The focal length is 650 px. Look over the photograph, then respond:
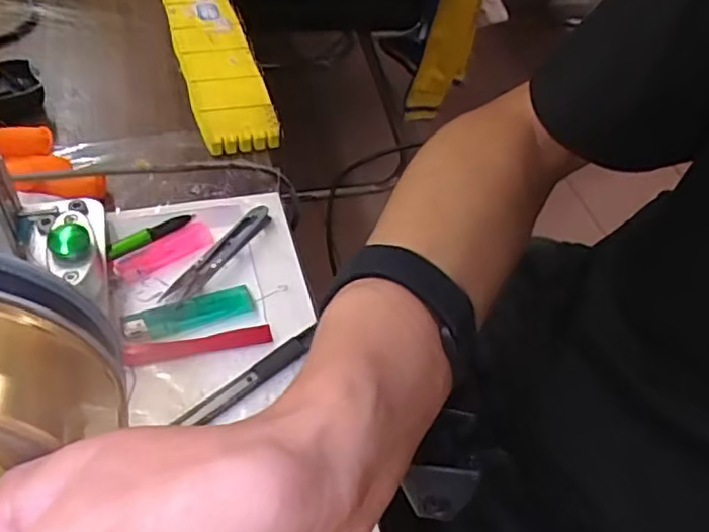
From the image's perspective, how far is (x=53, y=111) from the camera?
51.8 centimetres

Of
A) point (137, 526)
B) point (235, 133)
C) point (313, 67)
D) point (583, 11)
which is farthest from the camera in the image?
point (583, 11)

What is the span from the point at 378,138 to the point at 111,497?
1722mm

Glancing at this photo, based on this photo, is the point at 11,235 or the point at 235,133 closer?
the point at 11,235

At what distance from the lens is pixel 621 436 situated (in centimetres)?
40.2

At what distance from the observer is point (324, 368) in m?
0.195

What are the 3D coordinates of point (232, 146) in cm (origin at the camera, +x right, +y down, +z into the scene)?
(-9.5, -9.3, 49.4)

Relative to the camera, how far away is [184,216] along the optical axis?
0.435 m

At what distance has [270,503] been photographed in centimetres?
15.1

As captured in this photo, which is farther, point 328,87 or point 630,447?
point 328,87

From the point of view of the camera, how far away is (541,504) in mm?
415

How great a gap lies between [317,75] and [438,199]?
4.549 ft

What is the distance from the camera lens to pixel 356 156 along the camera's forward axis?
180.9cm

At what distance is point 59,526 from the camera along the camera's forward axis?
0.463ft

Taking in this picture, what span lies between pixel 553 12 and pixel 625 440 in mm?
1777

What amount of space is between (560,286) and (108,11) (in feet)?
1.611

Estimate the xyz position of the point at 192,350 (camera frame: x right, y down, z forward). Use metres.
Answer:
(-0.095, 0.050, 0.374)

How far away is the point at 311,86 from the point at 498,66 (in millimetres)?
643

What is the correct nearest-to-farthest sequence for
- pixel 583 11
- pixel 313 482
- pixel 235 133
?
1. pixel 313 482
2. pixel 235 133
3. pixel 583 11

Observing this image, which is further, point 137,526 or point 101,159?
point 101,159

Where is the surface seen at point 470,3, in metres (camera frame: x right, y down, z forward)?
(0.206, -0.466, 1.157)

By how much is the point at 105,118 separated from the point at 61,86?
5.8 centimetres

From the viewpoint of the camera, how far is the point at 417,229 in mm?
273
